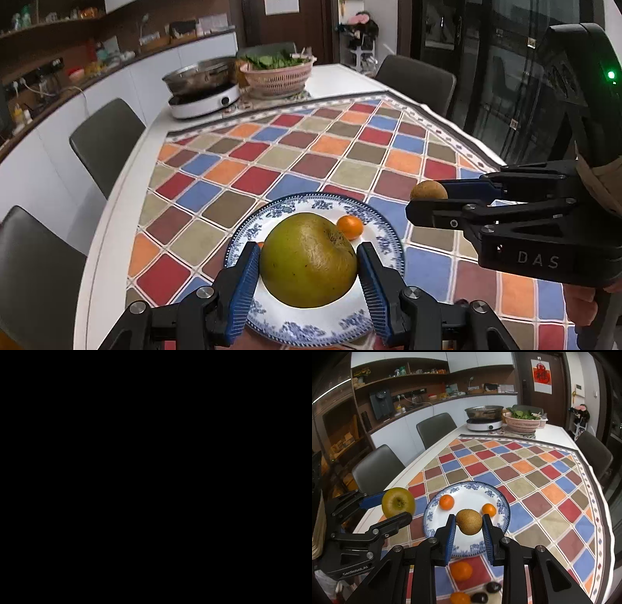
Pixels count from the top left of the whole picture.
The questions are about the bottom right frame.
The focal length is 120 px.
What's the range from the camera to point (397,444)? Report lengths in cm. Around 88.6 centimeters.
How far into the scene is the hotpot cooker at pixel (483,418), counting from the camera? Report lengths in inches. That's 25.5 inches.
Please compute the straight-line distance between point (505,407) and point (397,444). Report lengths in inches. Estimated: 60.4 inches.
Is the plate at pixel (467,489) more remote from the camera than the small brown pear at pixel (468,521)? Yep
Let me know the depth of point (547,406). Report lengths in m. The camera is 1.409 meters from point (547,406).
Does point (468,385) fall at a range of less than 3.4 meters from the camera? Yep
